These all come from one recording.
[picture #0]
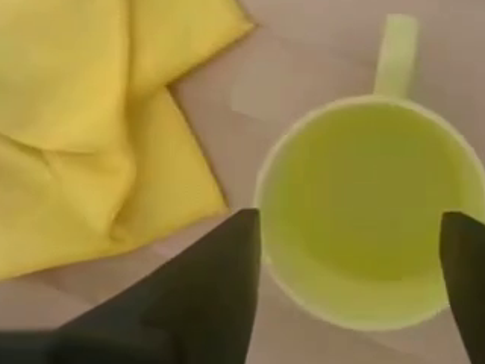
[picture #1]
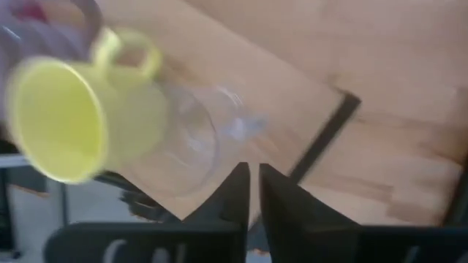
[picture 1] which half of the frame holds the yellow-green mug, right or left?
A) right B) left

B

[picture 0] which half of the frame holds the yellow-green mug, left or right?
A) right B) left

A

